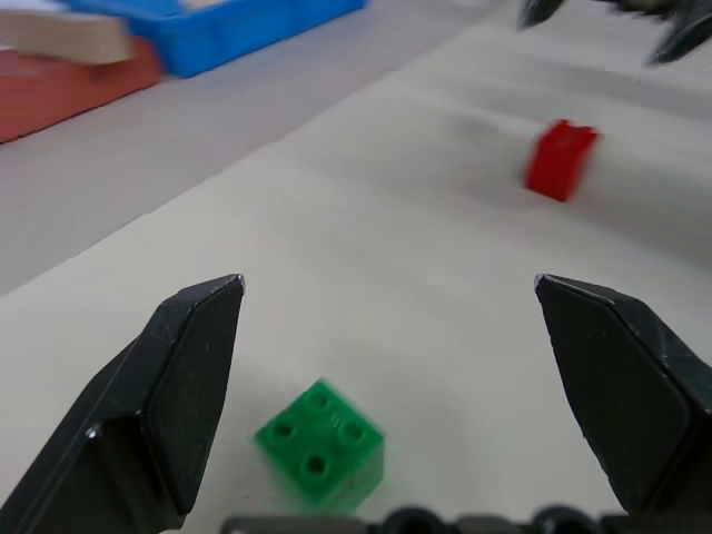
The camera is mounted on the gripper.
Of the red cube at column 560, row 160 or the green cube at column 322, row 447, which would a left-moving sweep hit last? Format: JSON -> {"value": "the green cube"}
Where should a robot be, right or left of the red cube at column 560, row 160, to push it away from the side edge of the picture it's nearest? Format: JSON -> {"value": "right"}
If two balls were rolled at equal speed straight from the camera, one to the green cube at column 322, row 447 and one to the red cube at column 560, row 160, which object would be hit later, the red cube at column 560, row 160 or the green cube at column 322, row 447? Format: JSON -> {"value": "the red cube"}
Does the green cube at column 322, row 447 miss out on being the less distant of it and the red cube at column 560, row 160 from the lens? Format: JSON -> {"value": "no"}
